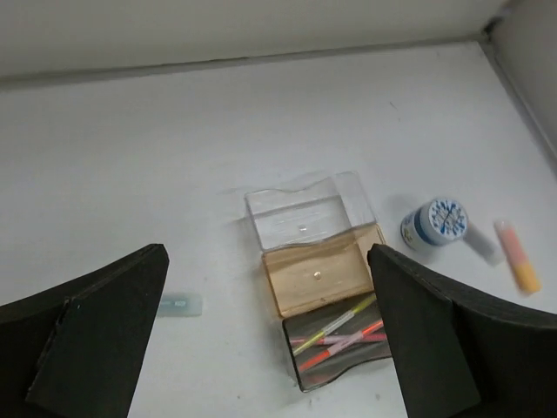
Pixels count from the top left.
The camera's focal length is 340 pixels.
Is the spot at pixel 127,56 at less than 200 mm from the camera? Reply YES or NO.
NO

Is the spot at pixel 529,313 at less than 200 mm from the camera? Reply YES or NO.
YES

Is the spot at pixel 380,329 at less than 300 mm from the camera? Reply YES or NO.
NO

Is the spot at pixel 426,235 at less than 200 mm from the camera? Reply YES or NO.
NO

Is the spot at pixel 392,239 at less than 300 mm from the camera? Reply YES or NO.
NO

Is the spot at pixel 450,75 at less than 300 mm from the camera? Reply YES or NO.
NO

